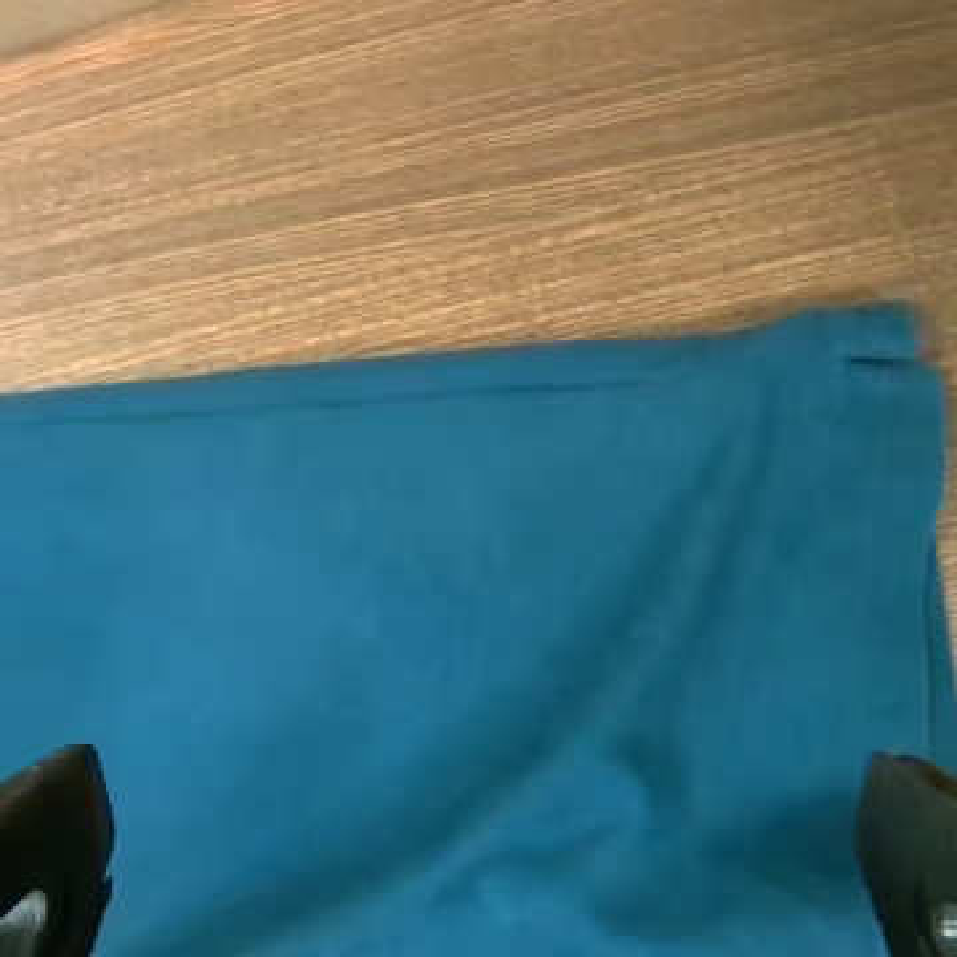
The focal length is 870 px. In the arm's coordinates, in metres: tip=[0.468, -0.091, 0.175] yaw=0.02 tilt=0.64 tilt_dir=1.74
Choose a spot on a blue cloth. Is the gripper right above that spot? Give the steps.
Blue cloth: pixel (471, 620)
Where the gripper would land: (566, 701)
Offset right in the image ≈ -0.031 m
Offset up in the image ≈ 0.025 m
Image right, in the arm's axes = (cos(yaw), sin(yaw)) = (cos(0.02), sin(0.02)) = (1.000, 0.020)
Image up, in the arm's axes = (-sin(yaw), cos(yaw)) = (-0.020, 1.000)
Move = offset right × image right + offset up × image up = -0.031 × (1.000, 0.020) + 0.025 × (-0.020, 1.000) = (-0.032, 0.024) m
Target = tip + move = (0.468, -0.091) + (-0.032, 0.024) = (0.436, -0.067) m
Length of the move = √((-0.032)² + 0.024²) = 0.040 m
Lined up (within 0.02 m)? 0.040 ≥ 0.02, so no
